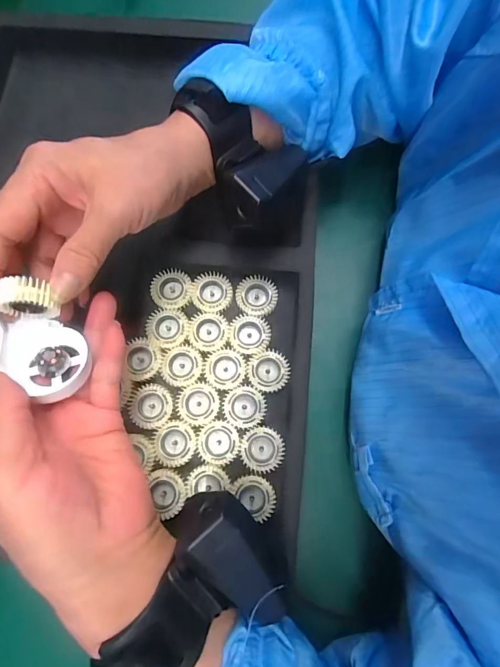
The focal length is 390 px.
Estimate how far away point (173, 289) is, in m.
0.30
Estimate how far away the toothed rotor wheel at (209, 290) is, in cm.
30.8
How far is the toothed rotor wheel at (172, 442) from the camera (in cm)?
27.6
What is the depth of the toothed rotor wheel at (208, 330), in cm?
29.7
